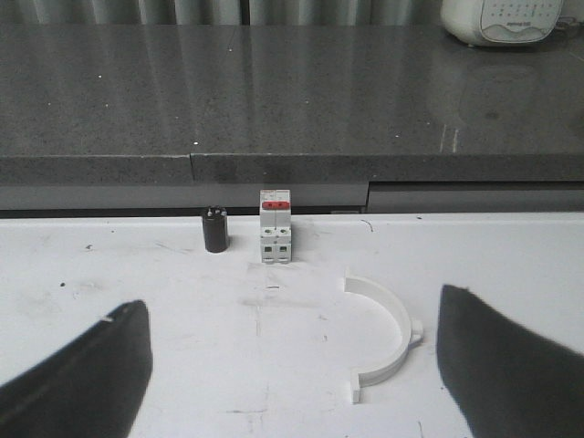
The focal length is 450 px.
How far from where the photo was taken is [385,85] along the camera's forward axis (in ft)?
2.431

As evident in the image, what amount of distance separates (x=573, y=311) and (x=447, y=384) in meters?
0.450

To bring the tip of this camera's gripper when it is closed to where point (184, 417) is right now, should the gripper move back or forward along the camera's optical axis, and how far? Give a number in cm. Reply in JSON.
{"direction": "forward", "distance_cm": 26.2}

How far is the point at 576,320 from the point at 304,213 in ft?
1.096

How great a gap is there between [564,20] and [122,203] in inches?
40.83

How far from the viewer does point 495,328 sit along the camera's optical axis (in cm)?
9.2

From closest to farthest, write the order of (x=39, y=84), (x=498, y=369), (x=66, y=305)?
1. (x=498, y=369)
2. (x=66, y=305)
3. (x=39, y=84)

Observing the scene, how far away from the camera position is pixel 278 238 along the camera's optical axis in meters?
0.508

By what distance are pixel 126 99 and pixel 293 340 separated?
17.91 inches

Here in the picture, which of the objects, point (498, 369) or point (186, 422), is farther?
point (186, 422)

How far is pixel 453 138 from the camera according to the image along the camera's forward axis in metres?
0.586

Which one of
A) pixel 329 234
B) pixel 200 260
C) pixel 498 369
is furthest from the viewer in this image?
pixel 329 234

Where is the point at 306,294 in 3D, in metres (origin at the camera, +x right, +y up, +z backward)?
(0.018, -0.094, -0.492)

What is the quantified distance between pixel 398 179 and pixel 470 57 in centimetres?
44.2

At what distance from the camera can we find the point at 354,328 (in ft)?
1.496

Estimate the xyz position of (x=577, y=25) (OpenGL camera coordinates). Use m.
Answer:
(0.657, 0.418, -1.031)

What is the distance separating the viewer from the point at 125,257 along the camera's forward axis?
0.537m

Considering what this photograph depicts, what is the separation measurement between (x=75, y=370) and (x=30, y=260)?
524 mm

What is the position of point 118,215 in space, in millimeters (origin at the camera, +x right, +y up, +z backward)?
(-230, -10, -605)

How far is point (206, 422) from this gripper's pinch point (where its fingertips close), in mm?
304

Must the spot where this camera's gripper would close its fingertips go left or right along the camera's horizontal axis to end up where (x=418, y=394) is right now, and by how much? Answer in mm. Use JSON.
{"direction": "right", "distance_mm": 110}

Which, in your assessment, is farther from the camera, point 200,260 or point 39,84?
point 39,84

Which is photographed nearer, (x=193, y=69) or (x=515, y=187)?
(x=515, y=187)

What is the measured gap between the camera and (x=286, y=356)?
1.403ft

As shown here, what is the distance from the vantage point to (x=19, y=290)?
0.492m

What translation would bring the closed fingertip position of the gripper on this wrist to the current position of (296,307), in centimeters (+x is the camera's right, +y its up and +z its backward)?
(0.4, -7.3, -36.1)

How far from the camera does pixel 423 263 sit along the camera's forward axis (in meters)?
0.534
